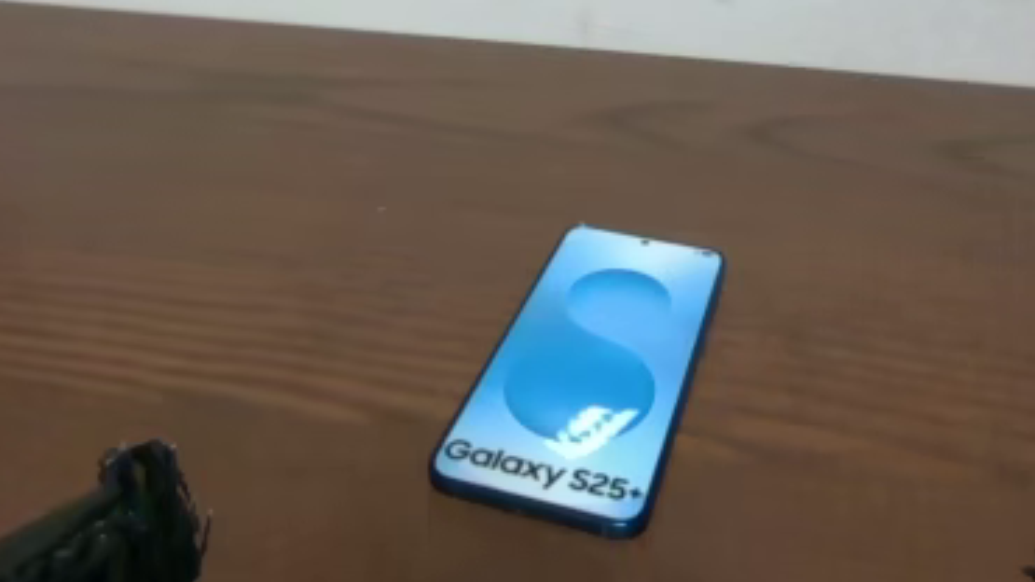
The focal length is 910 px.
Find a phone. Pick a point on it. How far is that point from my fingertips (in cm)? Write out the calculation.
Where the fingertips would meet: pixel (608, 535), depth: about 9.5 cm
Phone: pixel (558, 440), depth: about 30.9 cm
Ahead = object depth - fingertip depth = 30.9 - 9.5 = 21.4 cm
Right of the fingertips: about -1.9 cm
Down from the fingertips: about 4.3 cm
Distance = sqrt(ahead^2 + right^2 + down^2) = sqrt(21.4^2 + (-1.9)^2 + 4.3^2) = 21.9 cm
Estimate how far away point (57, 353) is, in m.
0.341
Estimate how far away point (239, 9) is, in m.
0.614
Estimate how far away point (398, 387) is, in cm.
33.7
